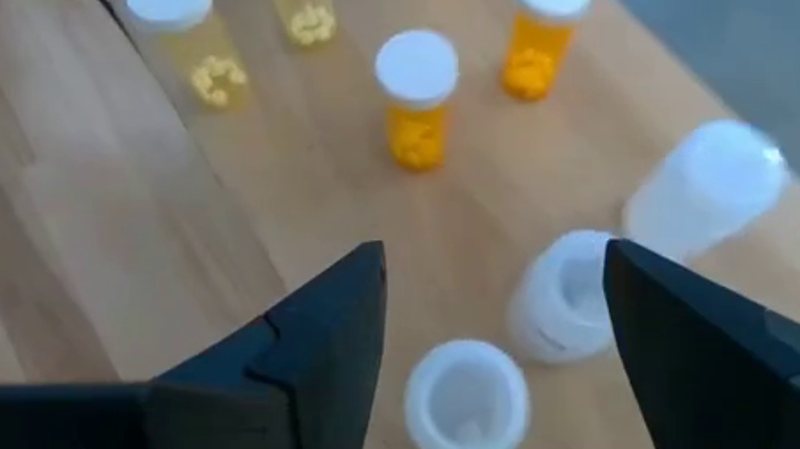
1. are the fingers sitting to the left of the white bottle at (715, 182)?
yes
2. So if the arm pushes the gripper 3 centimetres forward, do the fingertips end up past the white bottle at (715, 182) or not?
no
